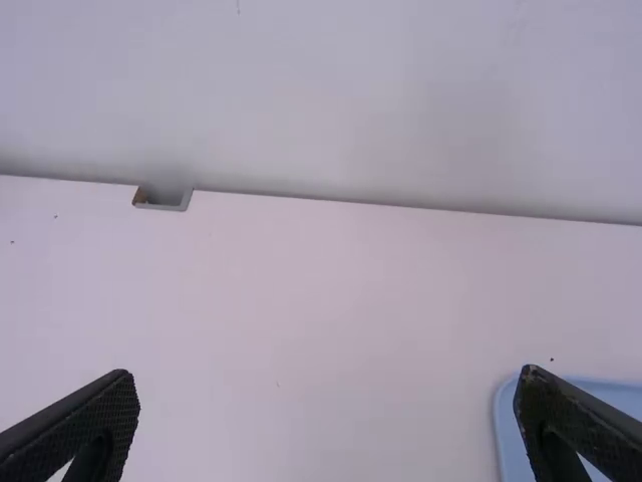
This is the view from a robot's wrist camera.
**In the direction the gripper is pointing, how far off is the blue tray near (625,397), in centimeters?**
17.8 cm

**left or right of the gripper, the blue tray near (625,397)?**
right

